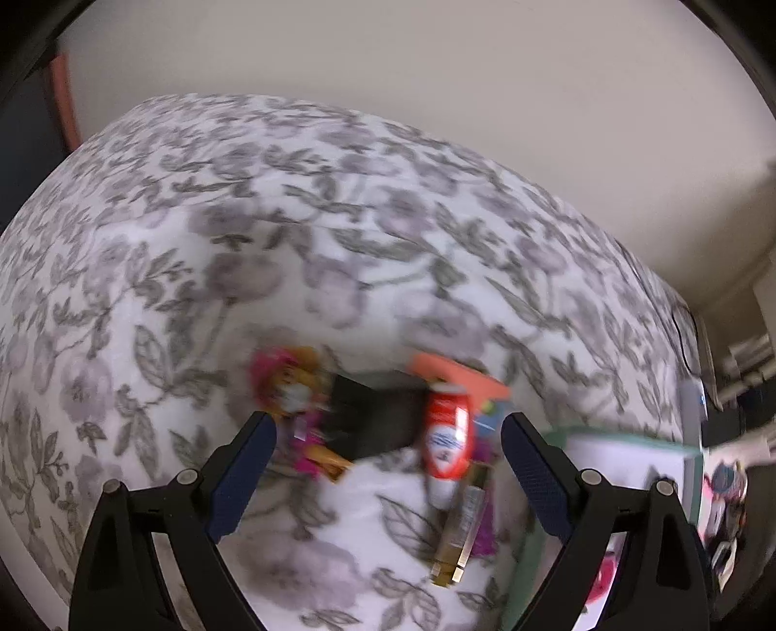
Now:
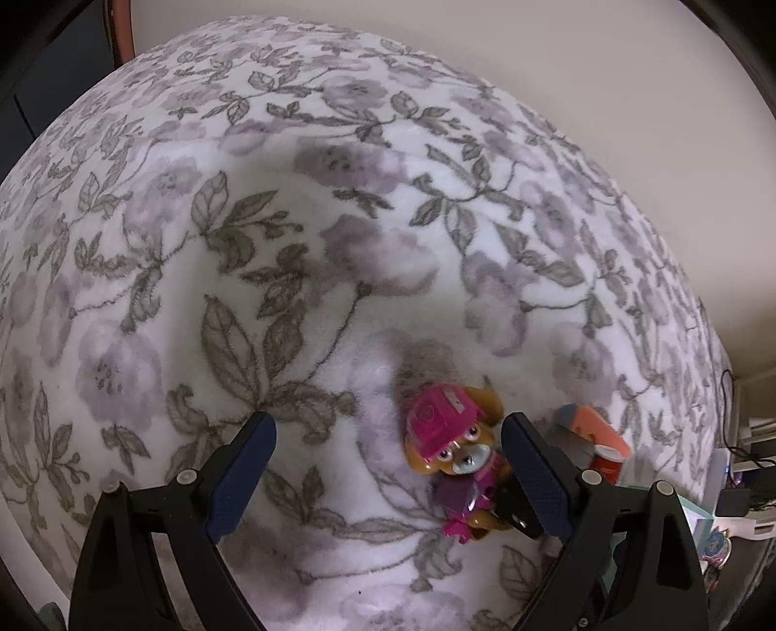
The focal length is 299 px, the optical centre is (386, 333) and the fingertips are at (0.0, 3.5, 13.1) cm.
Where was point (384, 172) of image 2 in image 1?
[248, 216]
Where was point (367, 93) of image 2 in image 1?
[244, 155]
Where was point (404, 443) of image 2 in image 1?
[258, 400]
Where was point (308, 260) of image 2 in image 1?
[195, 290]
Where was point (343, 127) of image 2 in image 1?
[223, 189]
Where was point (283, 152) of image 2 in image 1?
[179, 219]
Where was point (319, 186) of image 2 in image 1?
[202, 238]
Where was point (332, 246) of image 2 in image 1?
[210, 277]
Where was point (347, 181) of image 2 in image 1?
[222, 230]
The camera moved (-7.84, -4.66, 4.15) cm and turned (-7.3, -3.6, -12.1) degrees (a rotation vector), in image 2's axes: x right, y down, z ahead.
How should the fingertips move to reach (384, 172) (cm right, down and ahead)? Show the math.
Same point in image 1: (248, 216)
Lens distortion: too large to triangulate
Depth ≈ 17.2 cm
Right of the camera ≈ -0.1 cm
Down from the camera ≈ -10.4 cm
From the fingertips = (right, down, depth) - fingertips = (-0.1, -10.4, 17.2) - (0.0, 3.5, 13.1) = (-0.1, -13.9, 4.1) cm
If I closed now, would that point be between the fingertips? no
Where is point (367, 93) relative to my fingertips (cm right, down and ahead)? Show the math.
Same point in image 1: (244, 155)
Lens distortion: too large to triangulate
Depth ≈ 20.4 cm
Right of the camera ≈ -1.7 cm
Down from the camera ≈ -21.7 cm
From the fingertips = (right, down, depth) - fingertips = (-1.7, -21.7, 20.4) - (0.0, 3.5, 13.1) = (-1.7, -25.2, 7.3) cm
If I closed now, would that point be between the fingertips? no
